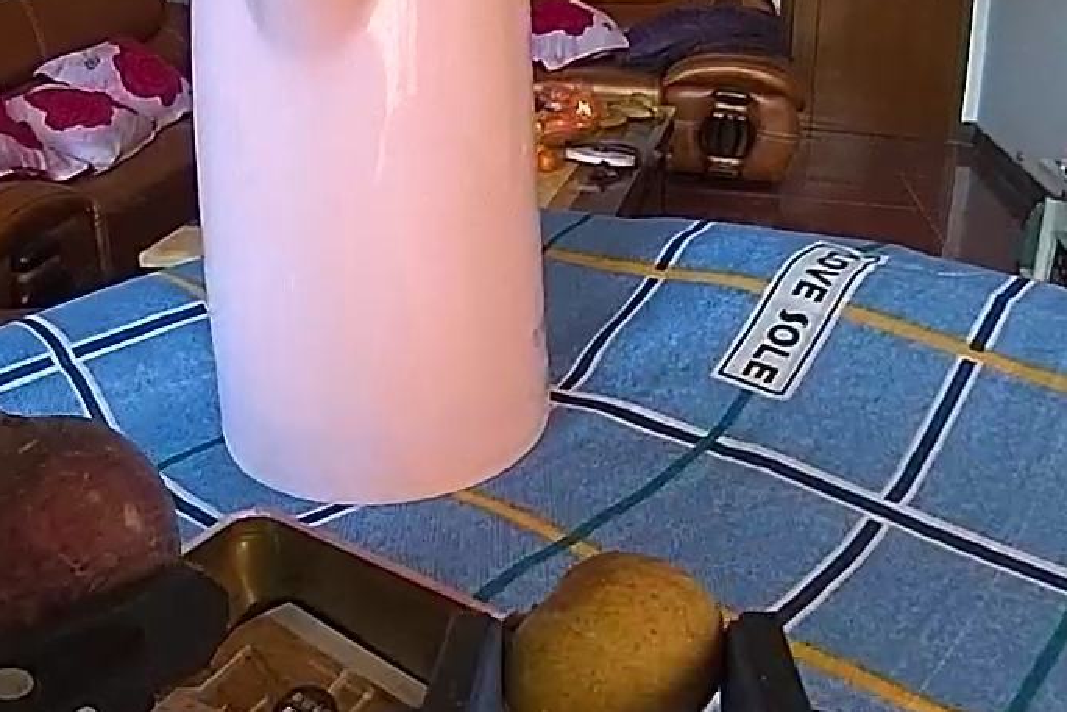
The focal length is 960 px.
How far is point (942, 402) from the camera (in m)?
0.358
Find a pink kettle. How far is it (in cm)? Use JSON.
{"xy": [364, 61], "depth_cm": 28.1}
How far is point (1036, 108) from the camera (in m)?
3.347
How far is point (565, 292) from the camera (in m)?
0.466
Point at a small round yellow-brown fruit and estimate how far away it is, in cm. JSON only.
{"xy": [615, 659], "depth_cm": 10.5}
